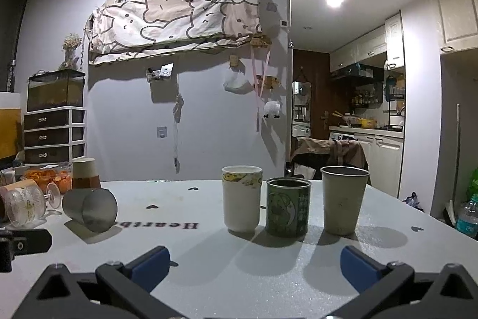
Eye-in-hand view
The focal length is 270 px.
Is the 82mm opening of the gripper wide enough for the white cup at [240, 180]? yes
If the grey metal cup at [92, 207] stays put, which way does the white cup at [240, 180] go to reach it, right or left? left
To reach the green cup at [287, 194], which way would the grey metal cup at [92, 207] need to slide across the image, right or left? right
